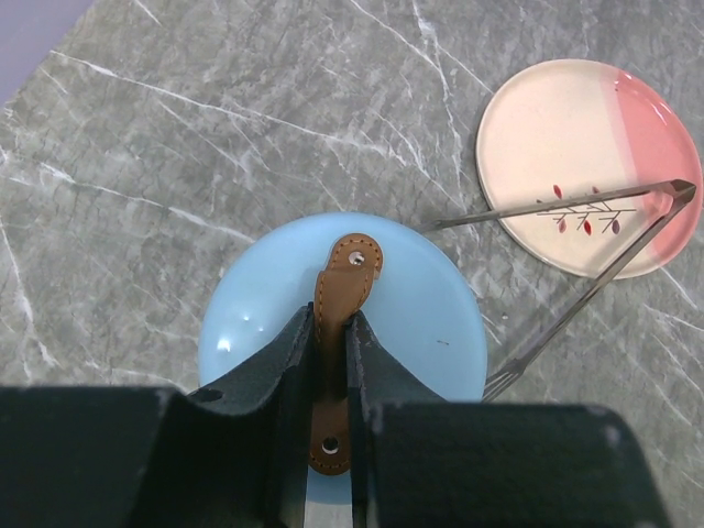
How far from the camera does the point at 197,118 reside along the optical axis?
0.37 m

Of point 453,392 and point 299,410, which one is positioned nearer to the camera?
point 299,410

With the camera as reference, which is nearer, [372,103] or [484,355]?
[484,355]

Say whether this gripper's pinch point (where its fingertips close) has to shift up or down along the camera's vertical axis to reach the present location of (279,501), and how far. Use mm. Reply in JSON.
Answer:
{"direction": "down", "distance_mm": 23}

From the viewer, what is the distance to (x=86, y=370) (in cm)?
31.2

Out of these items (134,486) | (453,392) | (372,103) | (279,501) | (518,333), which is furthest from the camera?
(372,103)

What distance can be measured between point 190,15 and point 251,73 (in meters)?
0.08

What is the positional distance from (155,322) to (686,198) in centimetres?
44.4

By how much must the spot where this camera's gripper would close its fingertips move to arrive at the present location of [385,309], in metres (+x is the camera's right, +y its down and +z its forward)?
(0.019, -0.002, 0.012)

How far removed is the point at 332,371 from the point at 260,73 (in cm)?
33.1

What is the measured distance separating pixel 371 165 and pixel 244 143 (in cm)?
10.9

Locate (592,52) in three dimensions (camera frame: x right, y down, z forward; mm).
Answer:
(240, -213, 423)

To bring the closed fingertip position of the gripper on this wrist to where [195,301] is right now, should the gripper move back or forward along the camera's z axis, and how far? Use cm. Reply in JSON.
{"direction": "forward", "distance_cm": 18.2}

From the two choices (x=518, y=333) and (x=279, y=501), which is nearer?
(x=279, y=501)

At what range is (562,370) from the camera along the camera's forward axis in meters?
0.35

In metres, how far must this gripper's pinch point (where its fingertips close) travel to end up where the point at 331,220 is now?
0.04

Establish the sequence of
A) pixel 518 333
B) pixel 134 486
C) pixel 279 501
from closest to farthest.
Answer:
pixel 134 486
pixel 279 501
pixel 518 333

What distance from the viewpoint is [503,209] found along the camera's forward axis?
360 mm

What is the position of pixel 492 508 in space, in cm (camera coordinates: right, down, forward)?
(0.9, 1.6, 2.9)

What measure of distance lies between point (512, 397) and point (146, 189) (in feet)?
1.10

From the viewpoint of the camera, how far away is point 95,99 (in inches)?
14.24

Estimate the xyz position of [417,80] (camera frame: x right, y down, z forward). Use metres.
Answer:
(0.062, -0.172, 0.396)

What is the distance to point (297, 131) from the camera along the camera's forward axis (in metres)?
0.37

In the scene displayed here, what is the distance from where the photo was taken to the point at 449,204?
37.0 centimetres

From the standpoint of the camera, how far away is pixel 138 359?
12.49 inches

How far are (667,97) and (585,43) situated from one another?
95 mm

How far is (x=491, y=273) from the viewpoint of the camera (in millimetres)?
359
